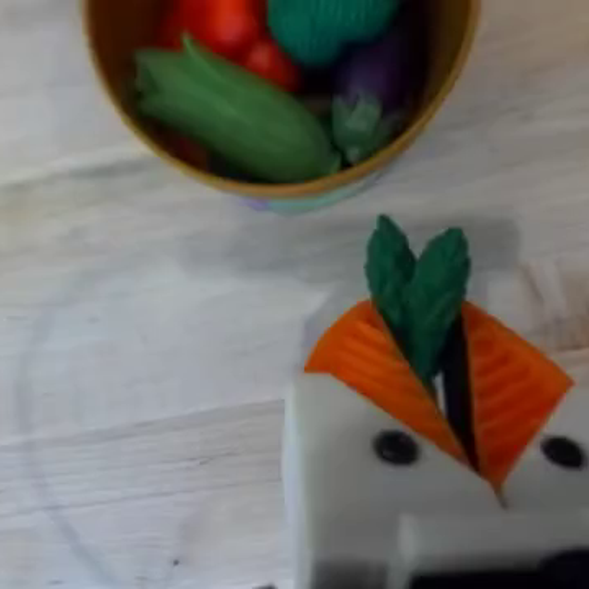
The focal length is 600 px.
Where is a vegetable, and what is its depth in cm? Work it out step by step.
Position in the image: (215, 100)
Opposite edges: (214, 151), (257, 77)
Span in the image = √((257 - 214)² + (151 - 77)²) = 86 px
Real span ≈ 3.4 cm
Distance = focal length · real span / span in the image = 600 · 3.4 / 86 = 23.7 cm
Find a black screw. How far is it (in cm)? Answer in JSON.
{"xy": [396, 447], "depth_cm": 11.6}
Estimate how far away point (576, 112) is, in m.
0.292
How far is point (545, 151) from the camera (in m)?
0.294
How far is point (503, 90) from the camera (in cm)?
29.5
